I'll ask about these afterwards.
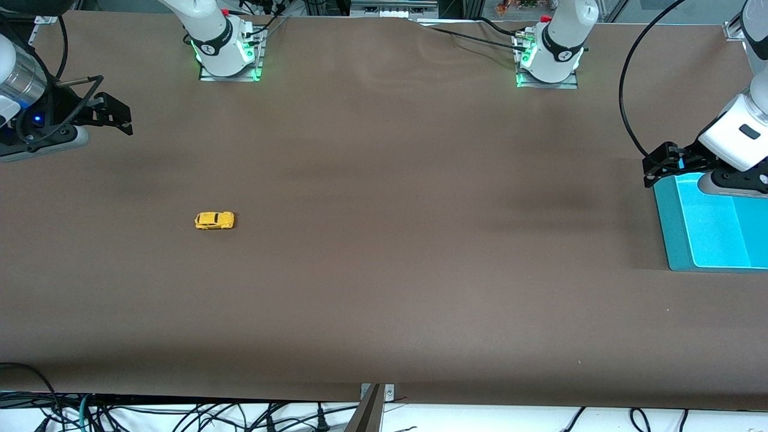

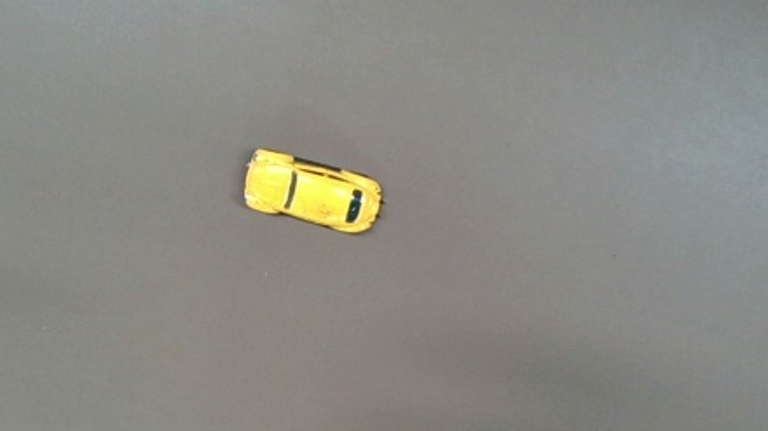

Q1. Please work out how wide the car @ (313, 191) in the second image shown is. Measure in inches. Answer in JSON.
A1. {"estimate_in": 1.7}

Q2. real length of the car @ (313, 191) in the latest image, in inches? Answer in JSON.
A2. {"estimate_in": 4.3}

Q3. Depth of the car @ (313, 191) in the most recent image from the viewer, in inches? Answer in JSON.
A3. {"estimate_in": 20.1}

